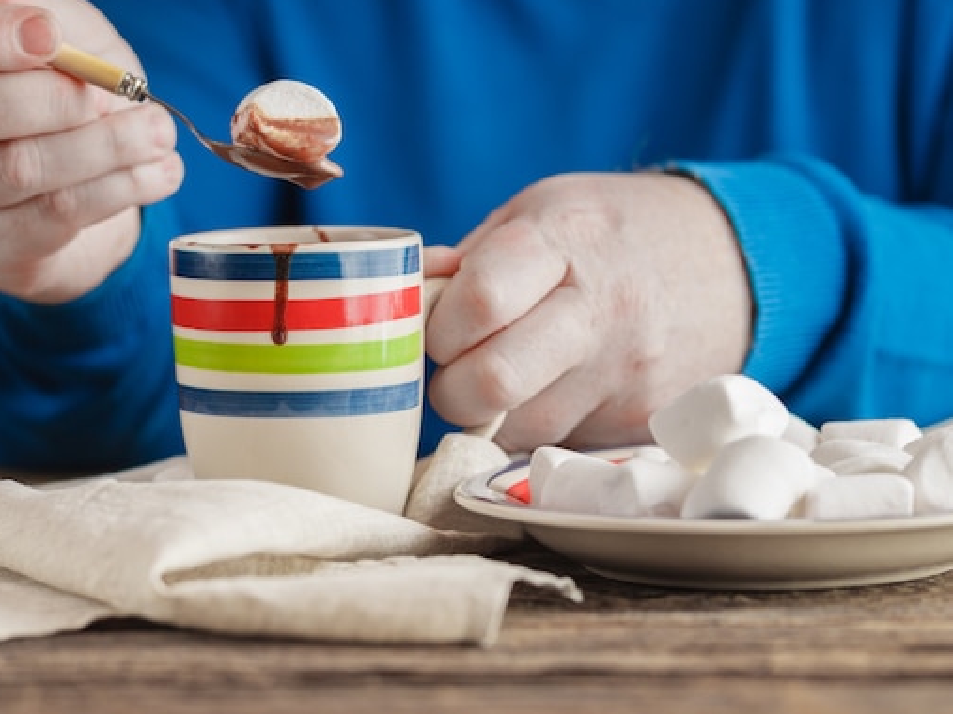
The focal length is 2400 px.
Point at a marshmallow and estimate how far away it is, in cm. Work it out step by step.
Pixel: (752, 481)
Edge pixels: (683, 506), (812, 461)
Apparent span = sqrt((812 - 683)**2 + (506 - 461)**2) = 137 px
Actual span ~ 3.8 cm
Depth = focal length * actual span / apparent span = 2400 * 3.8 / 137 = 66.6 cm
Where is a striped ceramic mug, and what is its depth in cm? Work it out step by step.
Pixel: (301, 356)
Edge pixels: (241, 232), (373, 506)
Apparent span = sqrt((373 - 241)**2 + (506 - 232)**2) = 304 px
Actual span ~ 9.5 cm
Depth = focal length * actual span / apparent span = 2400 * 9.5 / 304 = 75.0 cm
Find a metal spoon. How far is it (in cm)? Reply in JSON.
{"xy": [143, 94], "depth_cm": 78.7}
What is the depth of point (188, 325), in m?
0.755
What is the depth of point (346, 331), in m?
0.742
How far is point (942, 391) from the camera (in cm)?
95.3
